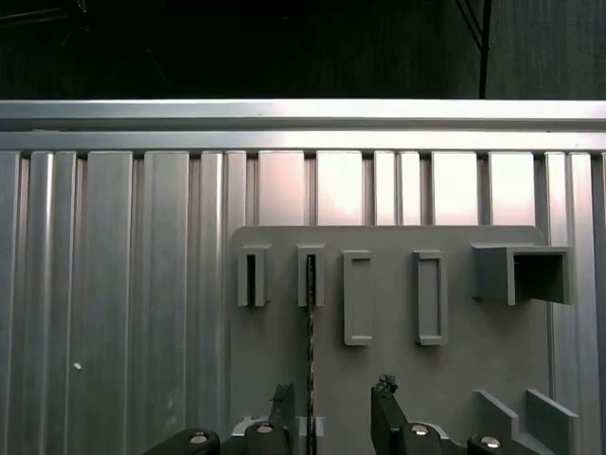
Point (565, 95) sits 1091 mm from the camera.
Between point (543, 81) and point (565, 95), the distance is 79 mm.
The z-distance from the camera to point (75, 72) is 1090 mm.
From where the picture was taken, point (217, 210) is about 255 mm away.
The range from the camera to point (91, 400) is 249 mm.
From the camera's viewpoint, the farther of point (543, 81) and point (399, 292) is point (543, 81).
